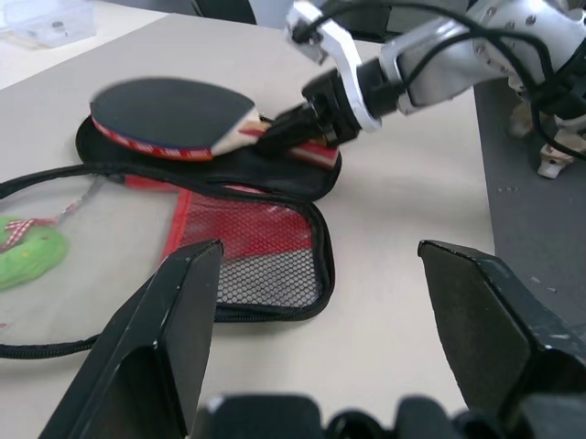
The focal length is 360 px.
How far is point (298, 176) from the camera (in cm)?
33.5
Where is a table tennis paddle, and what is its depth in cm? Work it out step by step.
Pixel: (231, 123)
Edges: (91, 107), (263, 131)
Size in the image = √((263 - 91)² + (131 - 107)²) = 174 px
Actual size ≈ 16.8 cm
Depth = focal length × actual size / size in the image = 360 × 16.8 / 174 = 34.8 cm
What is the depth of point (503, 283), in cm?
7.0
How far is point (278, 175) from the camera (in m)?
0.33
